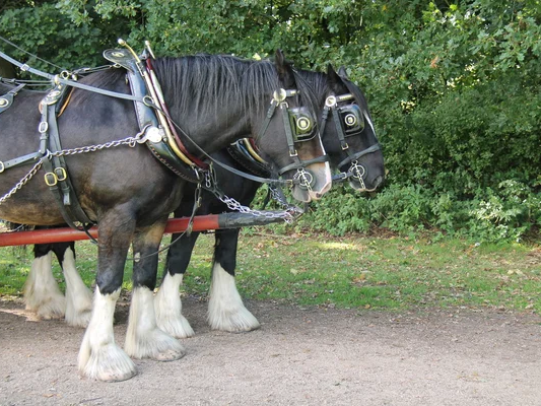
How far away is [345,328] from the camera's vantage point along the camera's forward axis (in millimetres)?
5172

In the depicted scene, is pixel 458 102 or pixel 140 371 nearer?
pixel 140 371

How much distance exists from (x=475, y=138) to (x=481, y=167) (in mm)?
498

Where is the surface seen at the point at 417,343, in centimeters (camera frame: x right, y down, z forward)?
(115, 110, 476)

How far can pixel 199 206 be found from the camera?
14.6ft

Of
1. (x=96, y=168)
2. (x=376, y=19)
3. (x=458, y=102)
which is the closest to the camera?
(x=96, y=168)

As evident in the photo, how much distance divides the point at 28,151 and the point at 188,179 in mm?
998

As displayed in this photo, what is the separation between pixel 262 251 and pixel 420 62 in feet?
12.9

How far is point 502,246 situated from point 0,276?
6.86m

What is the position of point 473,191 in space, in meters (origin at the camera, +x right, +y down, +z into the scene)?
(3.33, -0.19, 10.00)

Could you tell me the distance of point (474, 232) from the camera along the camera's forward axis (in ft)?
30.7

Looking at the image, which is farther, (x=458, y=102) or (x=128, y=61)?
(x=458, y=102)

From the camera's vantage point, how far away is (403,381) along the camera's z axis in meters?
3.93

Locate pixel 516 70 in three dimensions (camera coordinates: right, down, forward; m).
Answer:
(3.33, -1.80, 8.26)

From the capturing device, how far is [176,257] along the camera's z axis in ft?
16.2

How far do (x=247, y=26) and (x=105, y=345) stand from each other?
17.2 feet

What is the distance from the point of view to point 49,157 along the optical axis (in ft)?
12.3

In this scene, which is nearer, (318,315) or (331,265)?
(318,315)

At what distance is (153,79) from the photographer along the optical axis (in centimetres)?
389

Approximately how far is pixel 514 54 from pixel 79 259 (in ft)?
20.0

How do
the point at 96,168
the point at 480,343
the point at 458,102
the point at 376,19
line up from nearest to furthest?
the point at 96,168
the point at 480,343
the point at 376,19
the point at 458,102

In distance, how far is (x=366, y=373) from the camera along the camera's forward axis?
13.4 feet

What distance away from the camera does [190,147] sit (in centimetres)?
395
